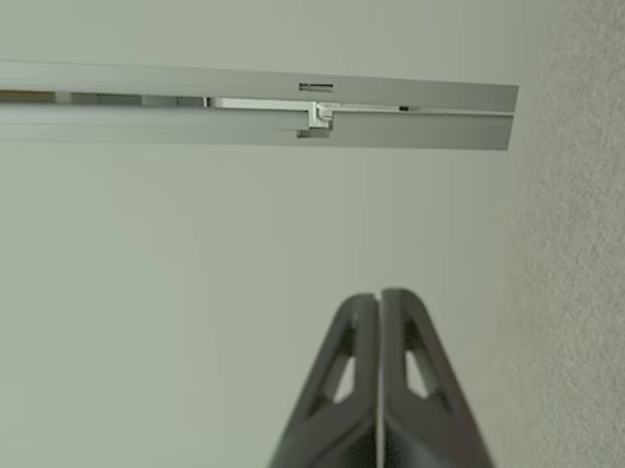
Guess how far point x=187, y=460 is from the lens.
Approximately 1006 millimetres.
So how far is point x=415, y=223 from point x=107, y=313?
Approximately 400 millimetres.
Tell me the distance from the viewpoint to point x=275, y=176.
Approximately 782 millimetres.
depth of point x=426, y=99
Approximately 737 millimetres.
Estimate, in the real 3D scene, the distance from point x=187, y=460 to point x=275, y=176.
Approximately 478 millimetres.
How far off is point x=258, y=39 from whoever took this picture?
Approximately 705 millimetres.
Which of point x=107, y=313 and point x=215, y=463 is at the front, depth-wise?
Point x=107, y=313.
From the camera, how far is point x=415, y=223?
Approximately 811 millimetres.
